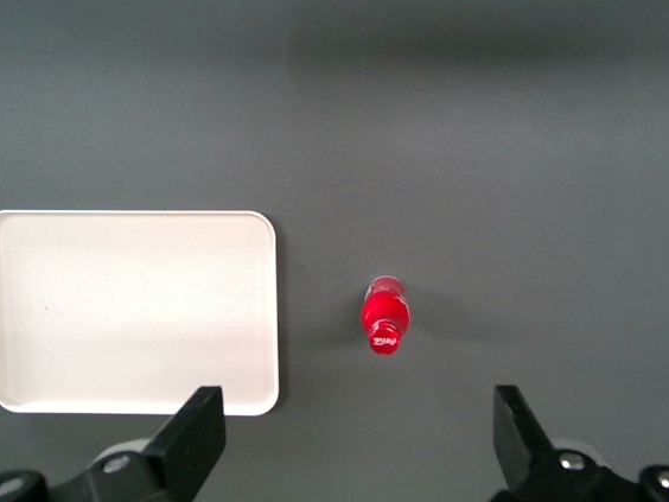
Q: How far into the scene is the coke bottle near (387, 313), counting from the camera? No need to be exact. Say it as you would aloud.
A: four hundred forty-three millimetres
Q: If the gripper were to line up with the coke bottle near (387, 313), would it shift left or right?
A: right
